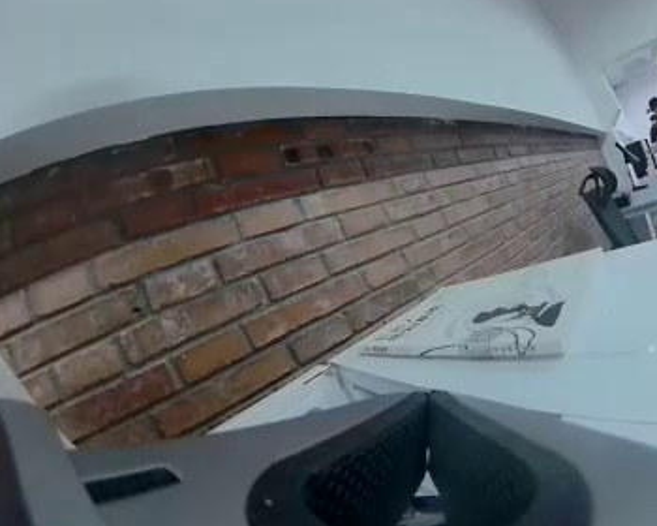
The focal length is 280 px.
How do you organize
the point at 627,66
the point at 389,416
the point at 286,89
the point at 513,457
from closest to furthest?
the point at 513,457 → the point at 389,416 → the point at 286,89 → the point at 627,66

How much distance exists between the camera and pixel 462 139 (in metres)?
0.827

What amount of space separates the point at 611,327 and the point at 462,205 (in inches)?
27.49

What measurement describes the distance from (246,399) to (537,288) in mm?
452

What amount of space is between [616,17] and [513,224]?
310.9cm

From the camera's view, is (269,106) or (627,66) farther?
(627,66)

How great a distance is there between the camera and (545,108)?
0.957 m

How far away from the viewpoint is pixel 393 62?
0.564 meters

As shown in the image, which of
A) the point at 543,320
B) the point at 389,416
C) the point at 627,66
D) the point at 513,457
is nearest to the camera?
the point at 513,457

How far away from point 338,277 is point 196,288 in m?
0.250

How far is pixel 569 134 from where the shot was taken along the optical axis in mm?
1413

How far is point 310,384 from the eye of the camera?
382 millimetres

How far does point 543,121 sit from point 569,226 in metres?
0.559

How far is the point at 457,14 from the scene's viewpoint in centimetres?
79.5

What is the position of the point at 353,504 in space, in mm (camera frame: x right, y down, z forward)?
(2, 70, 71)

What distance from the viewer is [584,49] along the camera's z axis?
169.6 centimetres

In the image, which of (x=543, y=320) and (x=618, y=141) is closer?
(x=543, y=320)

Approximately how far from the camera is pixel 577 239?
3.453ft

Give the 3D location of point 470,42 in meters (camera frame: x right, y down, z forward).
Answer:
(0.442, -0.808, 0.772)

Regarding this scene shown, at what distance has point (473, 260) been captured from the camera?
71.5cm

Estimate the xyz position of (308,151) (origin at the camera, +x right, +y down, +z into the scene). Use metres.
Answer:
(-0.050, -0.234, 0.602)

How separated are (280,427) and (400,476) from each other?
45 millimetres

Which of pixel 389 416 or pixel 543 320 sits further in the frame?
pixel 543 320
